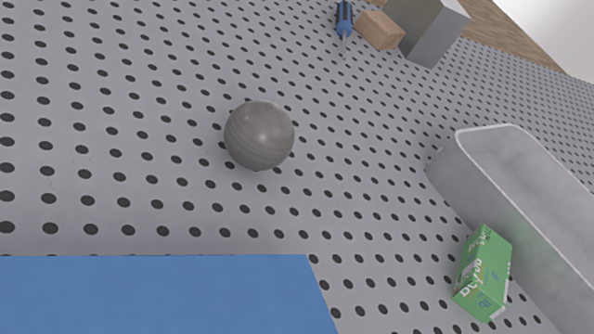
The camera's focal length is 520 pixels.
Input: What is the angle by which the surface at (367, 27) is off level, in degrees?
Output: Around 90 deg
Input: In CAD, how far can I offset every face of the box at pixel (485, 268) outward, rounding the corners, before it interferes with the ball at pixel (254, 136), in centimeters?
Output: Around 14 centimetres
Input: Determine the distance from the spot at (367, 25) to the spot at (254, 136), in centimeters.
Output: Around 32 centimetres
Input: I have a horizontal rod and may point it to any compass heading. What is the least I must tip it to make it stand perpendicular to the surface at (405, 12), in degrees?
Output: Around 0 deg
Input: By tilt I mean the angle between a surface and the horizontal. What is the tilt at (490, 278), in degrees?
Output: Around 0 deg
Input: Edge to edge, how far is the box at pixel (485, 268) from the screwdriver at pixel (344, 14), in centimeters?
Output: Around 20 centimetres
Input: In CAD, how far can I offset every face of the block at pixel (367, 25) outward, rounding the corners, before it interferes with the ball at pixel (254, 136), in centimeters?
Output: Around 27 centimetres
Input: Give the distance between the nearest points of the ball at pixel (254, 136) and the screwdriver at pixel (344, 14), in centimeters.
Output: Around 18 centimetres
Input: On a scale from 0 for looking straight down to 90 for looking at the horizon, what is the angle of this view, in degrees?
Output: Around 55 deg
